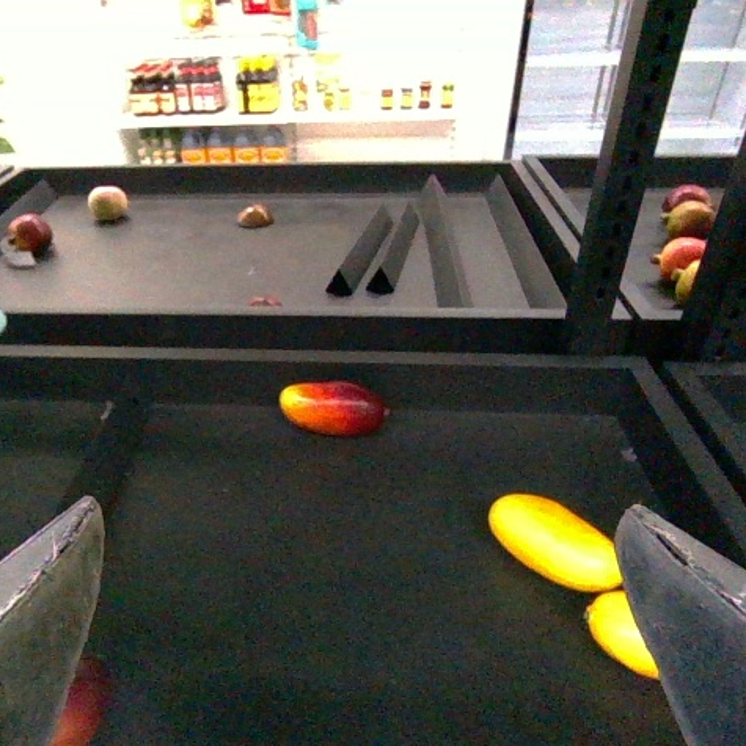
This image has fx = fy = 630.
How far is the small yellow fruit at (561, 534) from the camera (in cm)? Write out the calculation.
True span ~ 6.3 cm
Endpoints: (538, 571), (575, 515)
Span in the image = sqrt((575 - 538)**2 + (571 - 515)**2) = 67 px
Distance = focal length * true span / span in the image = 630 * 6.3 / 67 = 59.2 cm
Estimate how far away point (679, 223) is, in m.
1.174
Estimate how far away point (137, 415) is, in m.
0.812
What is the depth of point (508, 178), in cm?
141.4
